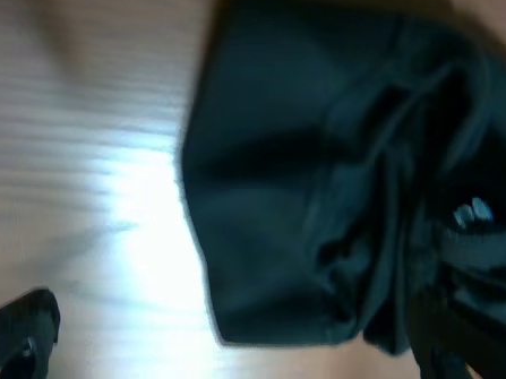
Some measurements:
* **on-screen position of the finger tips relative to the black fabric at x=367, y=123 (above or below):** below
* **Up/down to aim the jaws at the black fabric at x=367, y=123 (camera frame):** up
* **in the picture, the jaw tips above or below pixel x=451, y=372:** above
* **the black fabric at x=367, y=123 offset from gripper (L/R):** 6.6cm to the right
